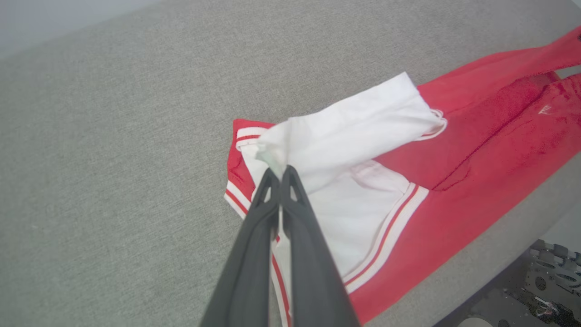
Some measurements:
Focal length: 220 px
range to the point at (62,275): 17.9cm
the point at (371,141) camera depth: 16.3cm
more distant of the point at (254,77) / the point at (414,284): the point at (254,77)
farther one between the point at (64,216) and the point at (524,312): the point at (524,312)
